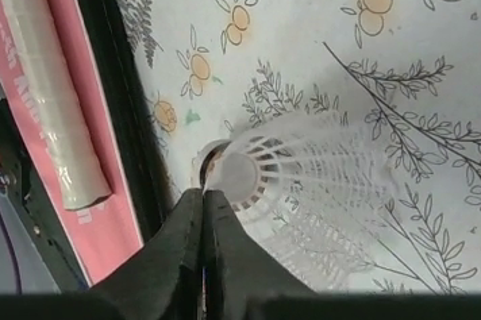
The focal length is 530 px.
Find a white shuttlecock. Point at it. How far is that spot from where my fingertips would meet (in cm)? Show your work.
Where the fingertips would meet: at (201, 202), depth ≈ 14.9 cm
White shuttlecock: at (303, 174), depth ≈ 19.9 cm
Ahead = object depth - fingertip depth = 19.9 - 14.9 = 5.0 cm
Right of the fingertips ≈ 3.7 cm
Down from the fingertips ≈ -0.4 cm
Distance = √(ahead² + right² + down²) = √(5.0² + 3.7² + (-0.4)²) = 6.2 cm
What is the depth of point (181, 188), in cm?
27.4
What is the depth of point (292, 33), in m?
0.183
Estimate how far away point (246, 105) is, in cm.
21.4
